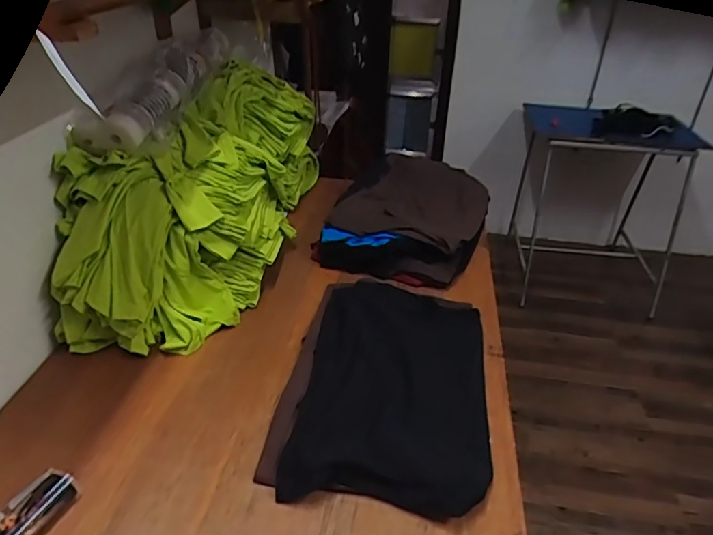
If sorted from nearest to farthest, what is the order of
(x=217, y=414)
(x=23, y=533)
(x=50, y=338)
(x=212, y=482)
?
(x=23, y=533) → (x=212, y=482) → (x=217, y=414) → (x=50, y=338)

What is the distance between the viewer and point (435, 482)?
2.738ft

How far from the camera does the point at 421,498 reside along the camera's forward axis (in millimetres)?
816

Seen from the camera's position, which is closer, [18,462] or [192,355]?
[18,462]

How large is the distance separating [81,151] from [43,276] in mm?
254

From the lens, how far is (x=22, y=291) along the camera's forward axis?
979 millimetres

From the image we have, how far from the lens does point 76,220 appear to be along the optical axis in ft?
3.331

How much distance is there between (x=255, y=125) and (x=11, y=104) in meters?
0.530

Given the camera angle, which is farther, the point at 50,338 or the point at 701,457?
the point at 701,457

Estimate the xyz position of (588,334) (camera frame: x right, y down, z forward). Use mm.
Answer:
(1103, 320, 2495)

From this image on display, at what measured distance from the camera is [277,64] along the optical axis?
238.7 centimetres

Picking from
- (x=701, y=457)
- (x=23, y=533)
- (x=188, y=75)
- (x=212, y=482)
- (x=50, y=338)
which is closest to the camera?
(x=23, y=533)

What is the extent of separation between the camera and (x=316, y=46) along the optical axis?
156.6cm

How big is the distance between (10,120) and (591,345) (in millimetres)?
2345

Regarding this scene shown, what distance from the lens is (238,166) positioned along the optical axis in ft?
3.608

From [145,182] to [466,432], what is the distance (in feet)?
2.488

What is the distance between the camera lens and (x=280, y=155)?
1.425 metres

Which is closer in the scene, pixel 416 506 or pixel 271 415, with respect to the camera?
pixel 416 506

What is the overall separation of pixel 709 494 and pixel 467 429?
1.446 m

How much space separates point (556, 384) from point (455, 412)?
1.413m

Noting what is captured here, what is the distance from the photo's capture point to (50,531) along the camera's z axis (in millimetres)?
748

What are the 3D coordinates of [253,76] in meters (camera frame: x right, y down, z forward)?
(-0.267, -0.494, 1.351)

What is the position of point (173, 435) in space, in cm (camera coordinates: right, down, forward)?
(-31.0, 28.5, 88.9)
